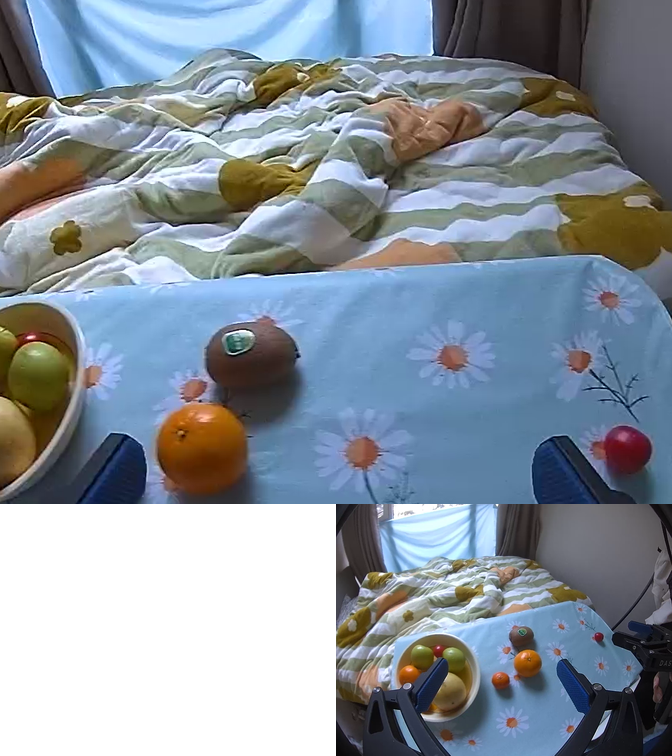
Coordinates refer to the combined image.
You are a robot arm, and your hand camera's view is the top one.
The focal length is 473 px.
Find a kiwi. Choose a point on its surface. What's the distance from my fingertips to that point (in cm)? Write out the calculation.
Where the fingertips would meet: pixel (338, 439), depth ~ 12.9 cm
Kiwi: pixel (250, 355), depth ~ 31.4 cm
Forward = object depth - fingertip depth = 31.4 - 12.9 = 18.5 cm
Right of the fingertips ~ -5.8 cm
Down from the fingertips ~ -0.5 cm
Total distance = sqrt(forward**2 + right**2 + down**2) = sqrt(18.5**2 + (-5.8)**2 + (-0.5)**2) = 19.4 cm
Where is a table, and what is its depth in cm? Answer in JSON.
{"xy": [487, 338], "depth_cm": 34.4}
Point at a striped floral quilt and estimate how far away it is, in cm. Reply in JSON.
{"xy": [256, 168], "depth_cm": 76.5}
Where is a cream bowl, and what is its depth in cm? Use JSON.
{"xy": [72, 408], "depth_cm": 29.3}
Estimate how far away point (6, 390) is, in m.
0.340
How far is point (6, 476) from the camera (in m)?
0.258
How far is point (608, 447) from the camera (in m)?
0.264
